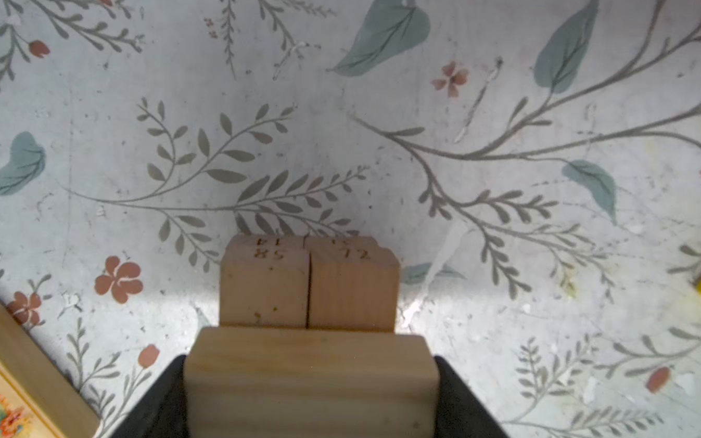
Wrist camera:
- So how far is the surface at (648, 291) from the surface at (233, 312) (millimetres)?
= 148
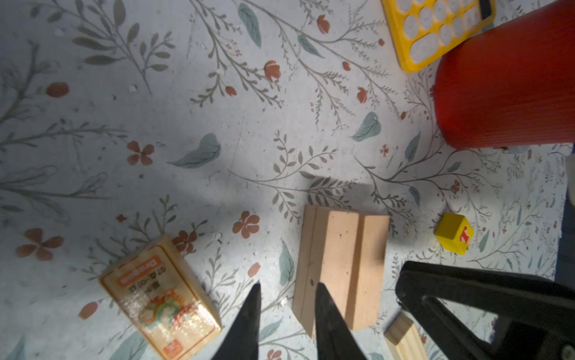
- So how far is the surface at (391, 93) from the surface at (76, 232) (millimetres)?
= 228
